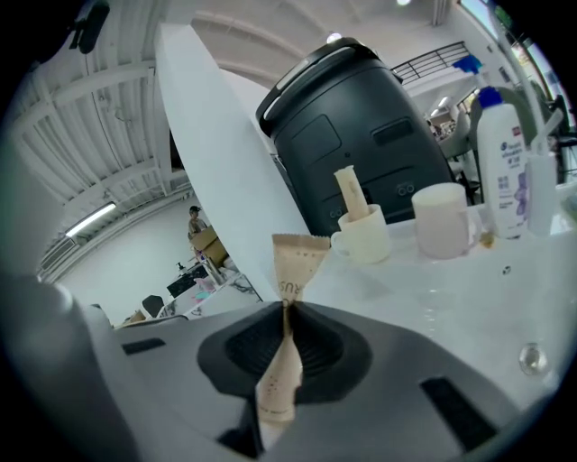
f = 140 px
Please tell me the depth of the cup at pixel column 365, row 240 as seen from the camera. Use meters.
0.223 m
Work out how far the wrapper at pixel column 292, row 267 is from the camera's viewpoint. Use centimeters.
10.8 cm
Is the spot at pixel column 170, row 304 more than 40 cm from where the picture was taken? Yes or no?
yes
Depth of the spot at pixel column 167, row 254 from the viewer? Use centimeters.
249.1 cm
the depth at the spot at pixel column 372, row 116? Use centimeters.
27.2 cm
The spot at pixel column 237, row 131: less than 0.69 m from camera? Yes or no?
yes
